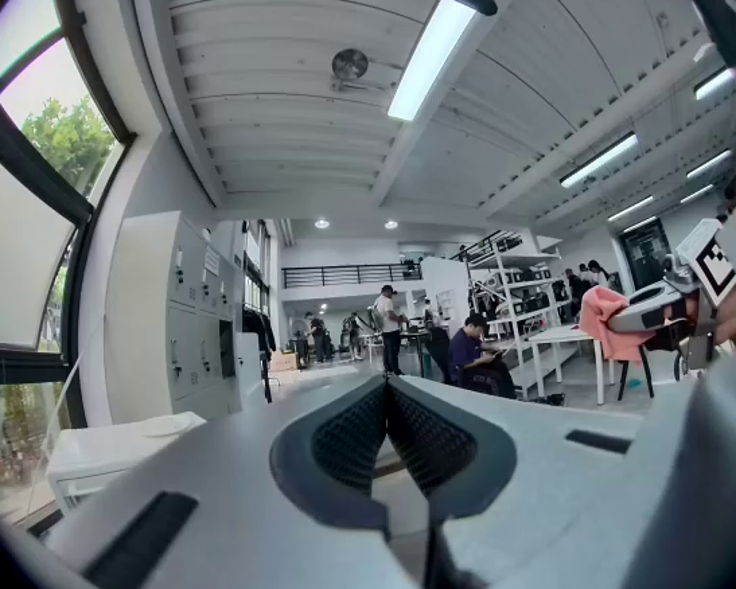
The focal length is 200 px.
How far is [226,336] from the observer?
130.3 cm

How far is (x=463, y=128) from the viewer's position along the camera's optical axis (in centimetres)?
144.0

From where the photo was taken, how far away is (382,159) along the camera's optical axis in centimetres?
184.2

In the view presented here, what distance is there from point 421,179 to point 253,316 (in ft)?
10.297

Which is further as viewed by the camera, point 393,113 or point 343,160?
point 343,160

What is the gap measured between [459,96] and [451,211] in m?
1.823

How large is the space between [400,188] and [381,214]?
1.374 ft

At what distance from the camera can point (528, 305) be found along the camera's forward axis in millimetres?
2419

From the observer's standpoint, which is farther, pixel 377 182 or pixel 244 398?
pixel 377 182

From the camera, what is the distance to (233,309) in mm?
1518

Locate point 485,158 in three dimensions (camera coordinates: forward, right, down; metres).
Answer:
(1.830, 1.344, -1.571)

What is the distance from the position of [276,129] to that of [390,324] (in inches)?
114.22

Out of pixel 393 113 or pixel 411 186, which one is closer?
pixel 393 113

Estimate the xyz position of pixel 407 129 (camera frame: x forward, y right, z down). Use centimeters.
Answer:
(137.1, 31.2, -137.8)

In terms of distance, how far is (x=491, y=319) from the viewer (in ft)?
8.396

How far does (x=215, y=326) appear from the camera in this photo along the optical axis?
3.893ft

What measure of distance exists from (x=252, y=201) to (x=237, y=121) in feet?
3.162

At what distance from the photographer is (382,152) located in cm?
174.8

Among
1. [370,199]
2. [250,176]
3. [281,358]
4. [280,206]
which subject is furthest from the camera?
[281,358]

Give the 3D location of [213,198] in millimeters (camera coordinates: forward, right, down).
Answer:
(1722, -1641, -974)

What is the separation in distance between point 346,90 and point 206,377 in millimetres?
2102

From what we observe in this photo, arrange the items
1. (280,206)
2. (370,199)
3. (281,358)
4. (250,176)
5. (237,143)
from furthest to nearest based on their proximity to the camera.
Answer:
1. (281,358)
2. (370,199)
3. (280,206)
4. (250,176)
5. (237,143)

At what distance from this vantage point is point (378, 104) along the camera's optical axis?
47.44 inches
